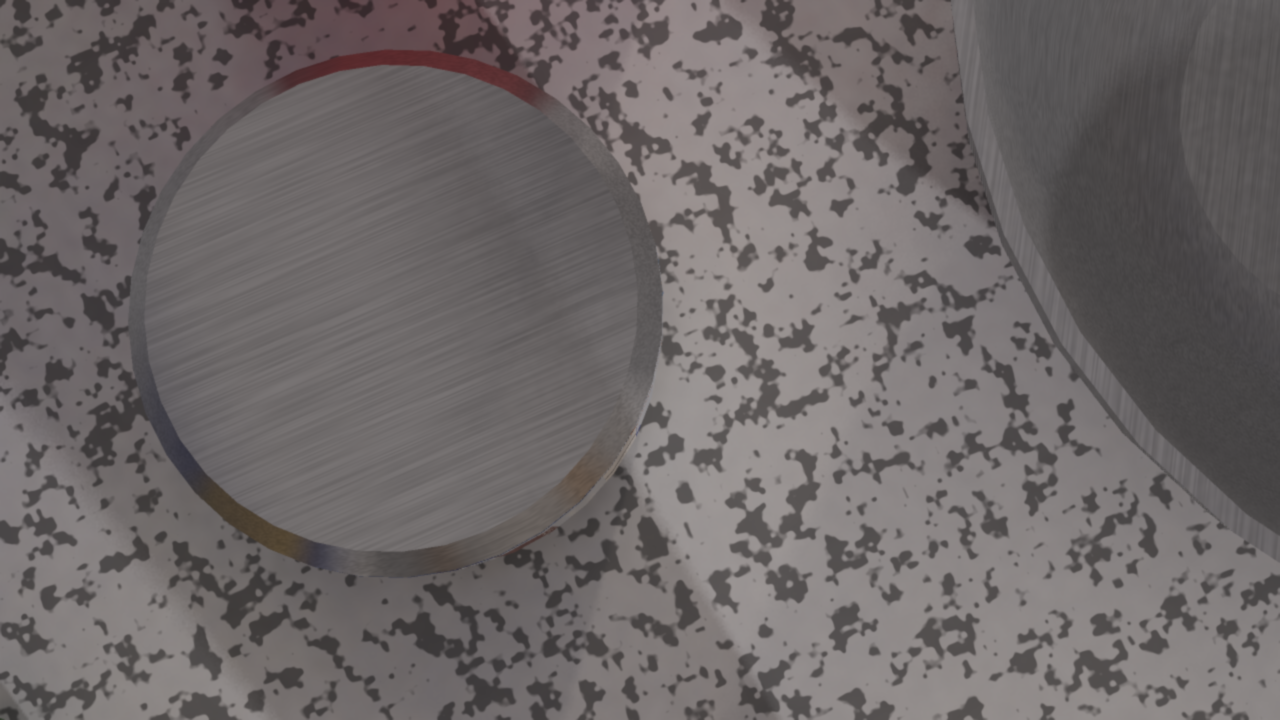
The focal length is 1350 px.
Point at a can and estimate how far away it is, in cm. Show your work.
Location: (397, 314)
Opposite edges: (129, 314), (662, 314)
Span in pixels = 662 - 129 = 533 px
True span ≈ 8.4 cm
Depth = focal length * true span / span in pixels = 1350 * 8.4 / 533 = 21.3 cm
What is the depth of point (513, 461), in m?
0.208
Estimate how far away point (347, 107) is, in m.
0.215
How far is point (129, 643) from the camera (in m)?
0.239
